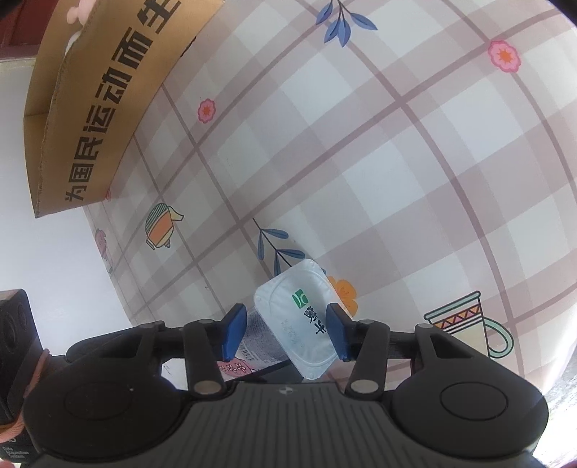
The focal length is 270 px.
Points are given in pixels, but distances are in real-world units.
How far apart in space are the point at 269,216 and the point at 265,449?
0.16 metres

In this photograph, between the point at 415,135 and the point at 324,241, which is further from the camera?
the point at 324,241

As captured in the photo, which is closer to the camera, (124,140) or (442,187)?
(442,187)

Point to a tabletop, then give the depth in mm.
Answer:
(414,151), 130 mm

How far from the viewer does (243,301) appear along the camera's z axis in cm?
22.7

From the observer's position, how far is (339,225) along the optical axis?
0.542ft

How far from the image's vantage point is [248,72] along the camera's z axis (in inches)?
6.51

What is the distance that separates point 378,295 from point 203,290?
0.537 feet

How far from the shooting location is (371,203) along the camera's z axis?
15.1 cm

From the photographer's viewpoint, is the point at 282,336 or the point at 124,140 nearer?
the point at 282,336

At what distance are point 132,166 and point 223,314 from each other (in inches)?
7.66

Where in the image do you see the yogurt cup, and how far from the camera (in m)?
[299,320], 0.137 m

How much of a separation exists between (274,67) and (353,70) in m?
0.06

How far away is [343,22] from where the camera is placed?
122mm

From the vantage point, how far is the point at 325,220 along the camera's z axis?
16.9cm

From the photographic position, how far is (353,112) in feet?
0.46

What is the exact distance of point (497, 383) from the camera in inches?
1.85

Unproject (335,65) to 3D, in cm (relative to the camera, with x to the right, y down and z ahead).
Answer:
(3.0, -11.0, 13.6)

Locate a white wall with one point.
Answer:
(47, 259)

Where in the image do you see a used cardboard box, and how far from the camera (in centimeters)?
[105,107], 18.2 centimeters

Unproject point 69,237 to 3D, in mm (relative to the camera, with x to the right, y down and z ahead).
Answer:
(-603, -26, 574)
